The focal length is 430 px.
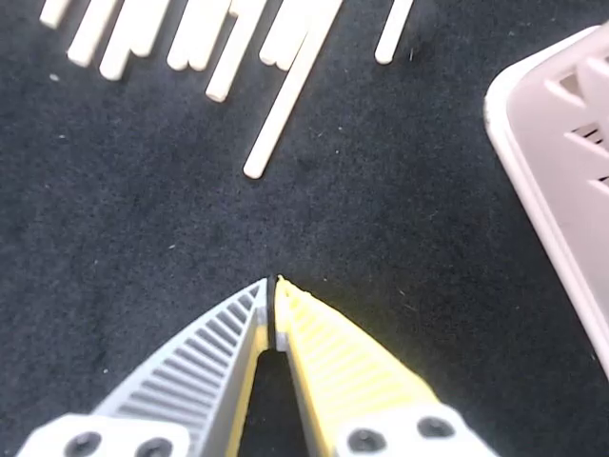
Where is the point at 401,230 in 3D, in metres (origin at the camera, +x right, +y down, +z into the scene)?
(0.039, 0.003, 0.158)

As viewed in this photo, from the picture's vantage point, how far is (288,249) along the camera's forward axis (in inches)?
6.03

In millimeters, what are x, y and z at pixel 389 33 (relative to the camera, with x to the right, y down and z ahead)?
(36, -71, 162)

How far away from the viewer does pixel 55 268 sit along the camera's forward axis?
145 mm

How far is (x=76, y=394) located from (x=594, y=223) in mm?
181

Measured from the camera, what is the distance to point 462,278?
0.161 metres

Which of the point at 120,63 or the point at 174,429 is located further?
the point at 120,63

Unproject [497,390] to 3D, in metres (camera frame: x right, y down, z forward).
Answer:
(0.075, 0.062, 0.160)

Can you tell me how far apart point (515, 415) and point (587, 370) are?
34 millimetres

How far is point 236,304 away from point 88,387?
65 millimetres

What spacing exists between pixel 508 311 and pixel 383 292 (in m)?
0.049

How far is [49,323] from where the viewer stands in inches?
5.66

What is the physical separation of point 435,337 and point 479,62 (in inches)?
4.12

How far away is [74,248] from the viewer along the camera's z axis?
0.146 m

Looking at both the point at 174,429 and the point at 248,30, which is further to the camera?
the point at 248,30

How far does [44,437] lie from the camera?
0.069 meters

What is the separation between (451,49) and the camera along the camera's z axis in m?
0.164

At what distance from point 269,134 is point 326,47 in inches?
1.55

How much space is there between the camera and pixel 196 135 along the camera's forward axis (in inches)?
6.01

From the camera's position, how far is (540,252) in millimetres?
165

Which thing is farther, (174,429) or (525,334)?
(525,334)
